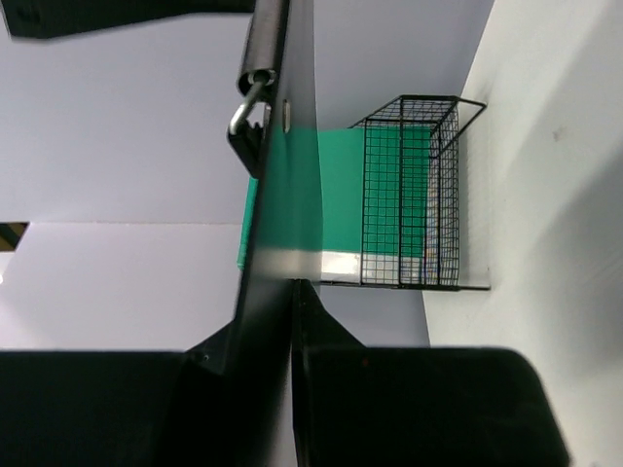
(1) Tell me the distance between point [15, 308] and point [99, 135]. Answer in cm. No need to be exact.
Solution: ~44 centimeters
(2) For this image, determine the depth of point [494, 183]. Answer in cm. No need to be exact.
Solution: ~48 centimeters
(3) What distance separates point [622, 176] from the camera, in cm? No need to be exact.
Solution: ~27 centimeters
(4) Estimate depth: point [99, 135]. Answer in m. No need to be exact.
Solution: ~0.73 meters
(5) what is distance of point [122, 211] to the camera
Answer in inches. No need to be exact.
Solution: ~36 inches
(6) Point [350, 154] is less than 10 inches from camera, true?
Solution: nope
